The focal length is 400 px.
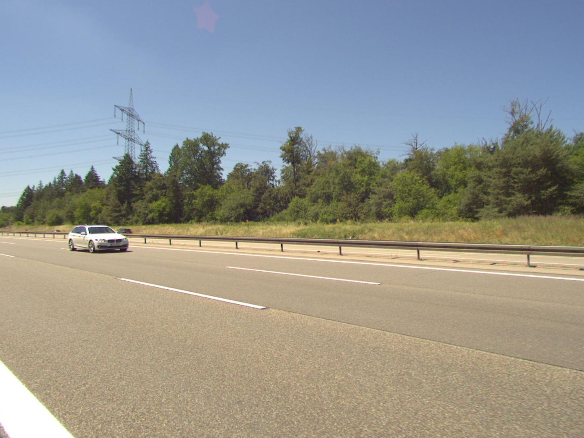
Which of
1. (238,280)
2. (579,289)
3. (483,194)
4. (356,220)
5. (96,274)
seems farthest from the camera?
(356,220)

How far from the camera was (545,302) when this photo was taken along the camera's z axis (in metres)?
7.26

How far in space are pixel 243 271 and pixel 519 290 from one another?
7756 millimetres

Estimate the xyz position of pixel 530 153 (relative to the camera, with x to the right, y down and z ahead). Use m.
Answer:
(27.22, -7.25, 45.87)

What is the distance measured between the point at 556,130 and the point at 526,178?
859cm

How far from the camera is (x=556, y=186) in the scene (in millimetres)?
47841

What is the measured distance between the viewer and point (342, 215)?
65791 millimetres

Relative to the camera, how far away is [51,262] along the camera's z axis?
1702cm

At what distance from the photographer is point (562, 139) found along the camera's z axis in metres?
53.8

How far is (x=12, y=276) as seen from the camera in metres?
12.1

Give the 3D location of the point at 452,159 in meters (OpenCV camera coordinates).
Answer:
(28.29, -10.18, 71.13)

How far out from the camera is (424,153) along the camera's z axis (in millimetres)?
76795

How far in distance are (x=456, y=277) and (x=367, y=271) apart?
2.66m

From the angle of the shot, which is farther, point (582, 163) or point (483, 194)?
point (483, 194)

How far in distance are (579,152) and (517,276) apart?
49.1 meters

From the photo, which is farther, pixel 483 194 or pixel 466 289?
pixel 483 194

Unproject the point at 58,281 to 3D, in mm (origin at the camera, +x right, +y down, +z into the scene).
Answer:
(-6284, 1644, 10912)

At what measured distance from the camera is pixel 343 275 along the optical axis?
11.6 m

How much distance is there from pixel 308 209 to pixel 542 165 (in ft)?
134

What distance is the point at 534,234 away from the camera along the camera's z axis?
108ft

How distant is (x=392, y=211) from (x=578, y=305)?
55675mm

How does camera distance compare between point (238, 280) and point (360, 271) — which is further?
point (360, 271)

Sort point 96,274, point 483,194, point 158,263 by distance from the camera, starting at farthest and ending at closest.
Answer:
point 483,194 → point 158,263 → point 96,274
